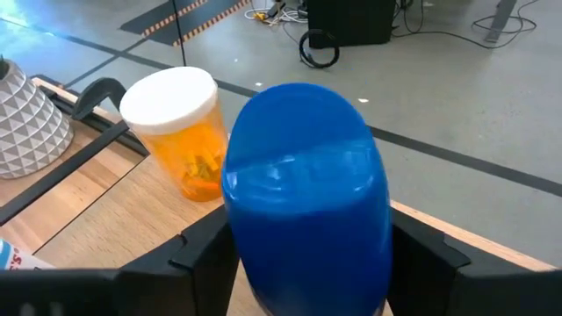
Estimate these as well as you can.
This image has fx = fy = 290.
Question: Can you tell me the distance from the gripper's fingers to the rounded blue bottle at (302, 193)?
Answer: approx. 0.045 m

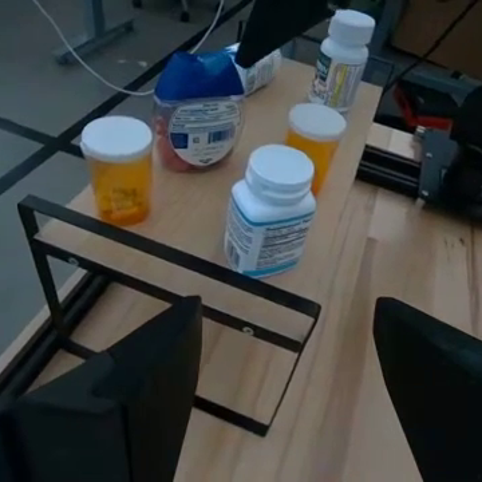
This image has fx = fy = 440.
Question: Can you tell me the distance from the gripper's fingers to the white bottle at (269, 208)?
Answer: approx. 0.153 m

